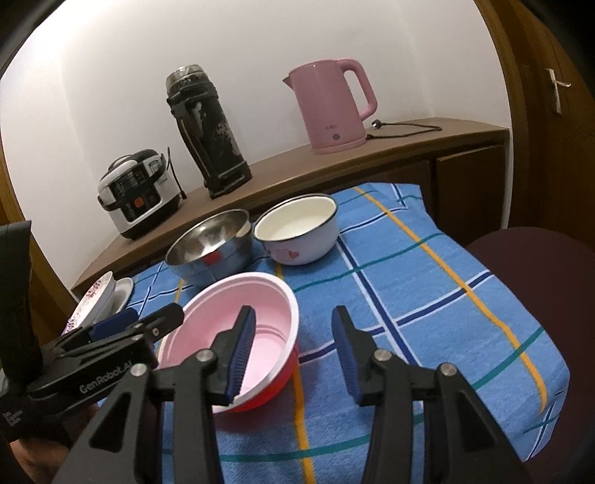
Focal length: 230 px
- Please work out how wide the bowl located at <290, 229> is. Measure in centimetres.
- Just about 8.2 cm.
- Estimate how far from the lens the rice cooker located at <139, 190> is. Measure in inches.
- Approximately 17.8 in.
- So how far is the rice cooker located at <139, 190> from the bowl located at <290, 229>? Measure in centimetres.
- ~41.0 cm
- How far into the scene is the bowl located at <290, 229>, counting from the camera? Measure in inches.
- About 12.6 in.
